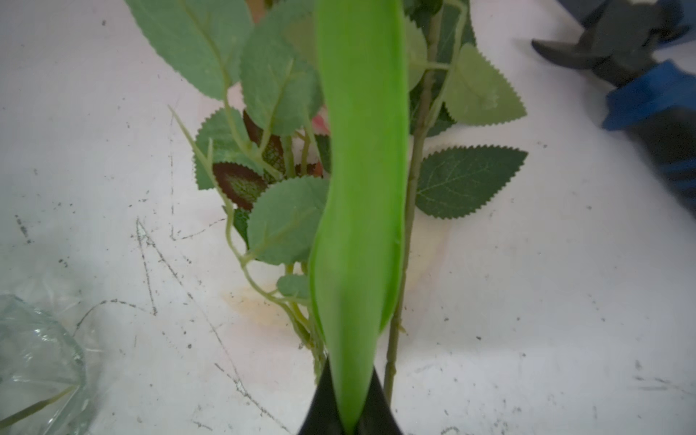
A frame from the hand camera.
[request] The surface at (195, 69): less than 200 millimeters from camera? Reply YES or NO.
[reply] YES.
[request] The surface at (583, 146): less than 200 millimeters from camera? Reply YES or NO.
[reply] YES.
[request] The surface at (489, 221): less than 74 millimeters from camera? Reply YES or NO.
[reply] NO.
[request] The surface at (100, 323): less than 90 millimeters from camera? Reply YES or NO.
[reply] NO.
